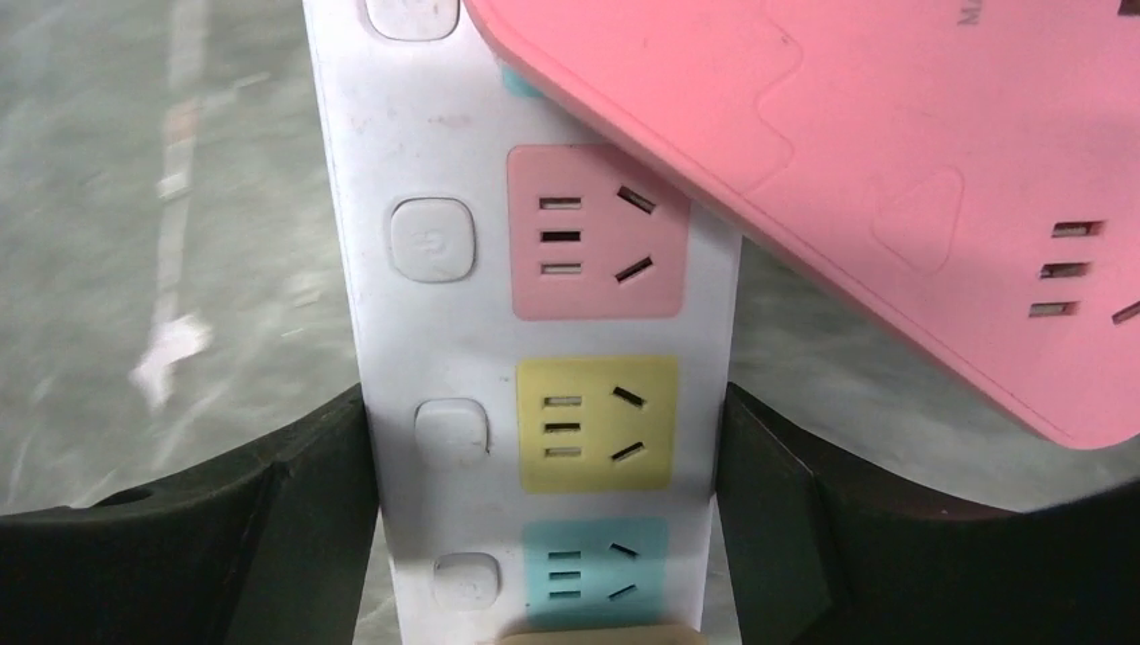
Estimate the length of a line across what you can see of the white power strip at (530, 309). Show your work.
Actual size ≈ 7.4 cm
Edge pixels: (355, 335), (734, 279)
Size in the image = sqrt((734 - 355)^2 + (335 - 279)^2) = 383 px
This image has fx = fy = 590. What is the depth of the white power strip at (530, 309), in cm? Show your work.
Distance from the camera = focal length * actual size / size in the image = 590 * 7.4 / 383 = 11.4 cm
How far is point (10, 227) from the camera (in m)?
0.147
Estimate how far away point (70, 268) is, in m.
0.150
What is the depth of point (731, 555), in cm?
12.8
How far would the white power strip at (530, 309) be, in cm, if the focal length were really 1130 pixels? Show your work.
Distance from the camera = focal length * actual size / size in the image = 1130 * 7.4 / 383 = 21.8 cm
